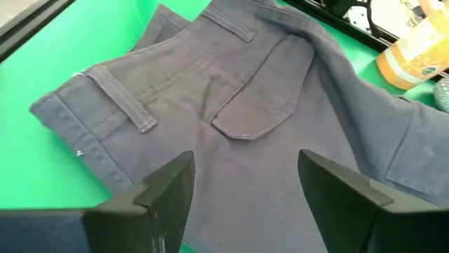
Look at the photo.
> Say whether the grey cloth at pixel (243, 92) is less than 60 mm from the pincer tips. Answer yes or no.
No
